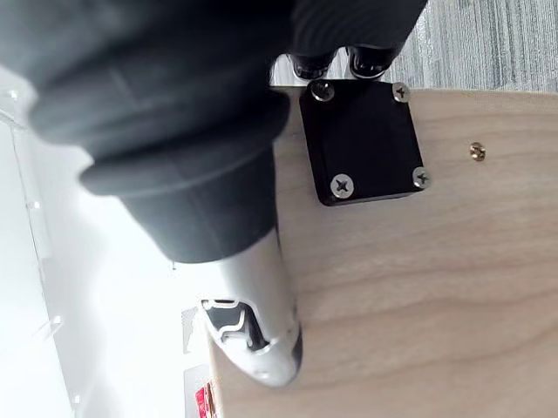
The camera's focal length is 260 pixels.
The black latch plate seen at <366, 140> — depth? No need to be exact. about 10 cm
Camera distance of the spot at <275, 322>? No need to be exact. about 7 cm
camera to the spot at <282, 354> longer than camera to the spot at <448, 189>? no
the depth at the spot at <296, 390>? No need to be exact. about 9 cm
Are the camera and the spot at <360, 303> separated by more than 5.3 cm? yes
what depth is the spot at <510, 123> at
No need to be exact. about 13 cm
